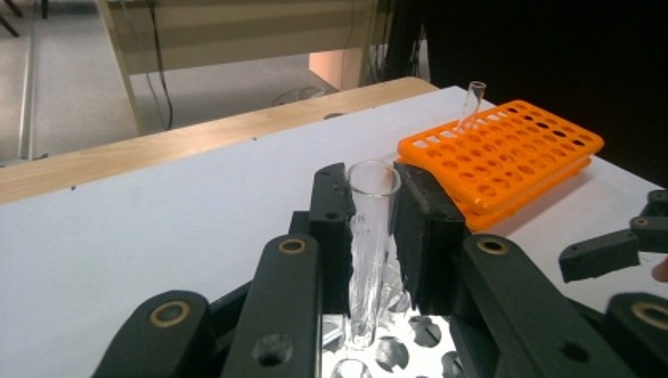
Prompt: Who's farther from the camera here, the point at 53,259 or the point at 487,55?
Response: the point at 487,55

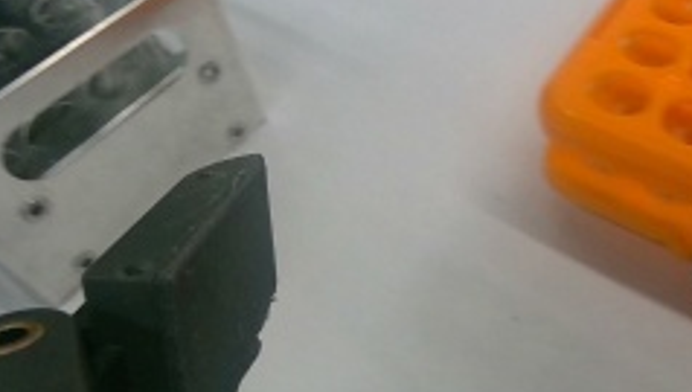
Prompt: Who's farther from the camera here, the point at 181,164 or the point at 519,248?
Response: the point at 181,164

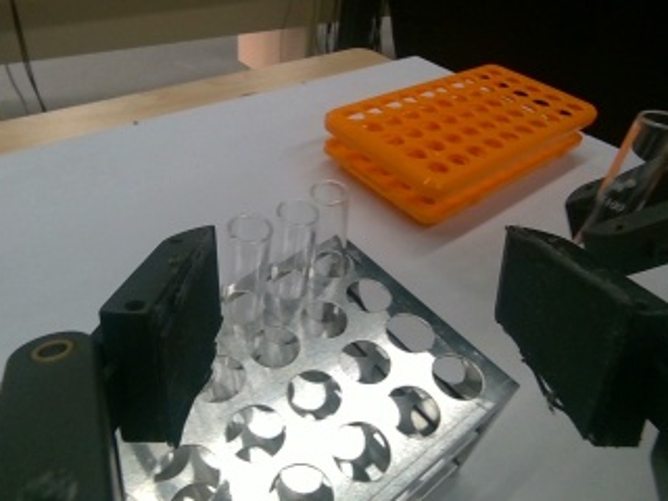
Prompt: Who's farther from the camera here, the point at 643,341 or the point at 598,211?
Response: the point at 598,211

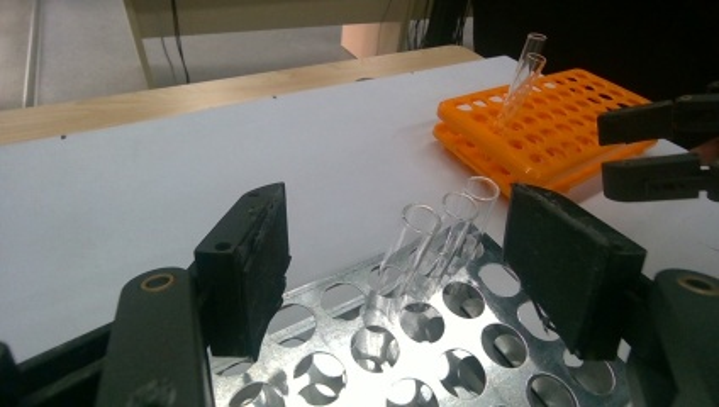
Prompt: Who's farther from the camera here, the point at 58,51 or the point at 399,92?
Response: the point at 58,51

